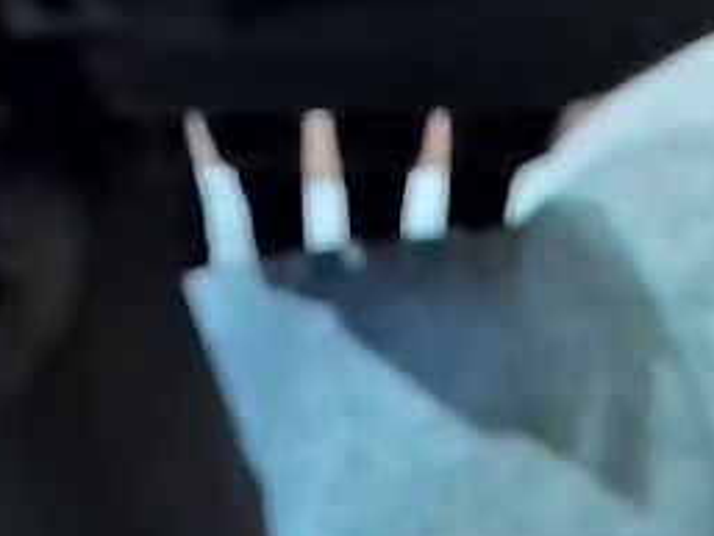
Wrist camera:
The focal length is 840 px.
Work out how far point (x=126, y=59) is from the camera's viewpoint.
[A] 3.5 centimetres
[B] 1.9 centimetres
[C] 6.4 centimetres
C
Is point (x=48, y=265) at a shallower depth than point (x=337, y=331)?
[A] Yes
[B] No
A
Tell me which of point (x=104, y=243) and point (x=443, y=140) is more distant from the lens.
[A] point (x=104, y=243)
[B] point (x=443, y=140)
B
